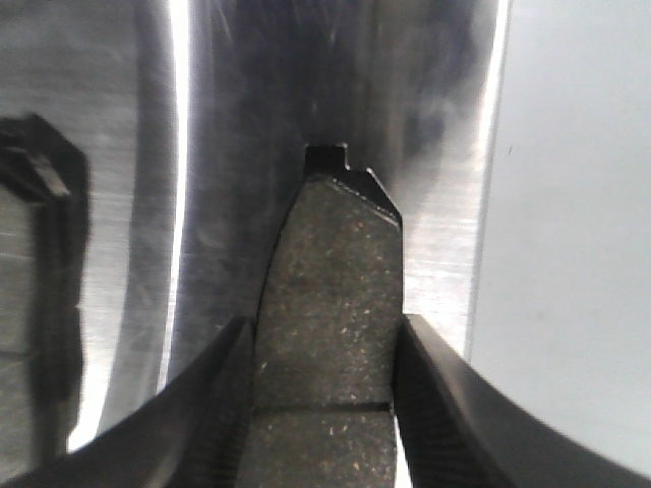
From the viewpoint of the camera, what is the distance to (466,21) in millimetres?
136

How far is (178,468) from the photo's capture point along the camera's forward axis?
65 millimetres

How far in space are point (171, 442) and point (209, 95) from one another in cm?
10.1

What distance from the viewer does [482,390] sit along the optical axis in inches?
3.27

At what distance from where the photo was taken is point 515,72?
145 millimetres

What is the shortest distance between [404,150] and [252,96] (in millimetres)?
46

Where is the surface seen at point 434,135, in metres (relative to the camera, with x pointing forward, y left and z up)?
(0.141, -0.031, 0.026)

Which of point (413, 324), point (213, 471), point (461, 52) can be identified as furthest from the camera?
point (461, 52)

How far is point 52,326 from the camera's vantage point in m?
0.142

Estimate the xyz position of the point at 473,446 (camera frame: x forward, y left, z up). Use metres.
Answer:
(0.066, -0.019, -0.028)

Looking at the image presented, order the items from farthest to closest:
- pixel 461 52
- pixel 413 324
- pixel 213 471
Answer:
pixel 461 52
pixel 413 324
pixel 213 471

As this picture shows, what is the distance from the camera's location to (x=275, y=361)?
11.4 cm

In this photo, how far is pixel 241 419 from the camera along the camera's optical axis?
10.2 centimetres

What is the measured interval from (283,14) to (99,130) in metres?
0.062

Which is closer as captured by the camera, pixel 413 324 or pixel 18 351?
pixel 413 324

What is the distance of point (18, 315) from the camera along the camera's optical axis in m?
0.140

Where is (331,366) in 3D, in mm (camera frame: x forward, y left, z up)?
(115, -2, -32)

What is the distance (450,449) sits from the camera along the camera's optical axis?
74mm

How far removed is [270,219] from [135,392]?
69mm

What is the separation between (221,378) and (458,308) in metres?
0.084

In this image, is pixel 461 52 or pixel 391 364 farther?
pixel 461 52

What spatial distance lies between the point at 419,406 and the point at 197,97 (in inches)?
3.97

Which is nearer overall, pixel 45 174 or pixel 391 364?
pixel 391 364
